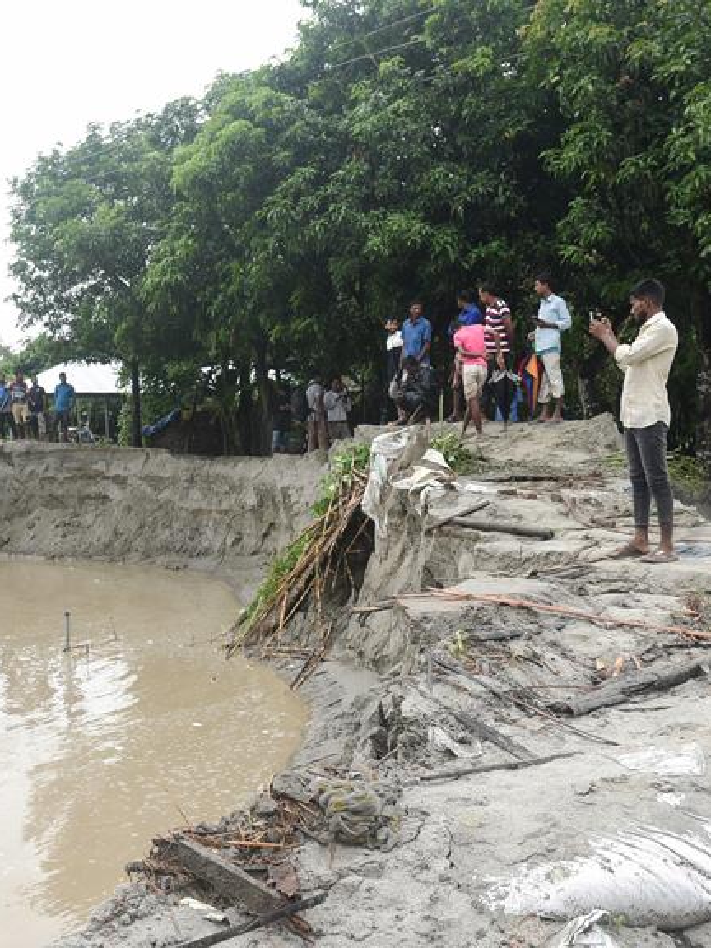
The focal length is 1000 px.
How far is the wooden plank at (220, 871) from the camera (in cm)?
283.4
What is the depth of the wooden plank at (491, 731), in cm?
394.7
